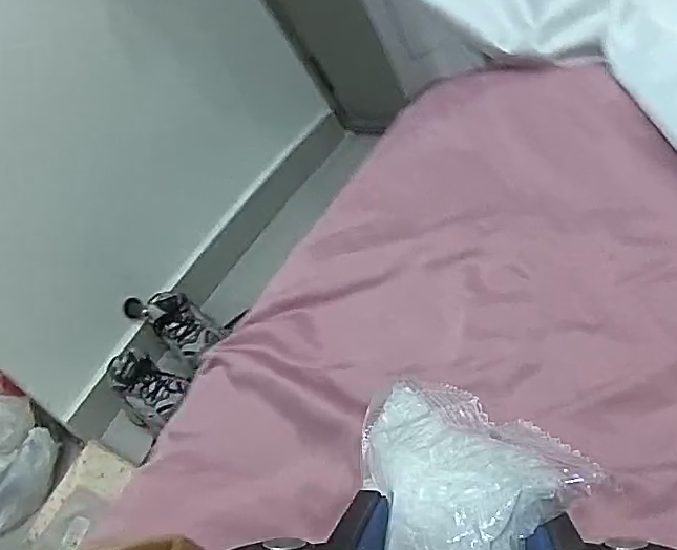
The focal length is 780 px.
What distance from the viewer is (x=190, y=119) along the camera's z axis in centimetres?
155.6

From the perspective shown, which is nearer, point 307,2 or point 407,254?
point 407,254

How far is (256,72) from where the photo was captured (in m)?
1.65

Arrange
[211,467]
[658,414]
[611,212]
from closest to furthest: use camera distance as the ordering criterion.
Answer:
[658,414], [611,212], [211,467]

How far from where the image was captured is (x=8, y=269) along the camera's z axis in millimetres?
1351

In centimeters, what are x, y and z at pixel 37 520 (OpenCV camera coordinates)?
(-58.1, 44.6, 135.5)

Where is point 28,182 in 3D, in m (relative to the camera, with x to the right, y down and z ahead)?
(-0.571, -0.173, 1.356)

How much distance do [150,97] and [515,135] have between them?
108.8 cm

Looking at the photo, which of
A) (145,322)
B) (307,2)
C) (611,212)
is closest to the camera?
(611,212)

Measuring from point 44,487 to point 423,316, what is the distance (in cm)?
117.6

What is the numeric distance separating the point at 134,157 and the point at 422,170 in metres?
1.01

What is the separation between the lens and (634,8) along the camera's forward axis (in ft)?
1.80

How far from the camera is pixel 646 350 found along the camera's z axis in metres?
0.37

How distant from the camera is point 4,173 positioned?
1.33m

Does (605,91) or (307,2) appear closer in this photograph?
(605,91)

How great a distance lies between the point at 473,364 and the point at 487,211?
133mm

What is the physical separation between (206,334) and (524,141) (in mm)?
920

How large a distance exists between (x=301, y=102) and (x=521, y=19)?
115.2 cm

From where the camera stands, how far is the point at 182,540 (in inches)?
13.24

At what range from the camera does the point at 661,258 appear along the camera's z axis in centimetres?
40.7

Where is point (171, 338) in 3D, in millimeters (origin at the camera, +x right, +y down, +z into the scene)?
(-298, 109, 1372)

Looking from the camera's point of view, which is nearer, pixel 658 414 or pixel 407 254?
pixel 658 414

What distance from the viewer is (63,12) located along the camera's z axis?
134.9cm
